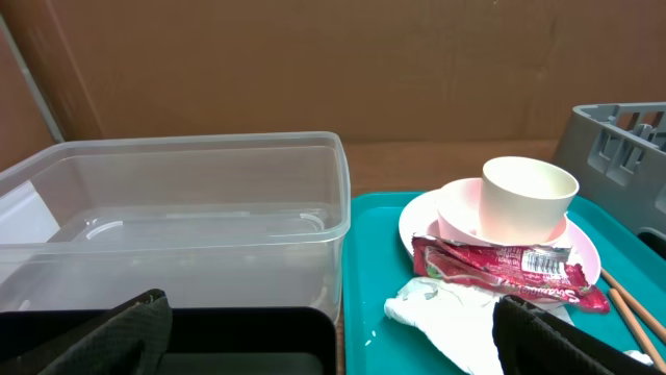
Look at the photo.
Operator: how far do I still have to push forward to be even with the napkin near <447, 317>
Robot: about 11.1 cm
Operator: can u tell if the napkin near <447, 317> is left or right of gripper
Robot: right
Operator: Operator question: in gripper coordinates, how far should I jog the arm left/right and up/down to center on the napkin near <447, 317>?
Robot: 8.4 cm to the right, 12.2 cm down
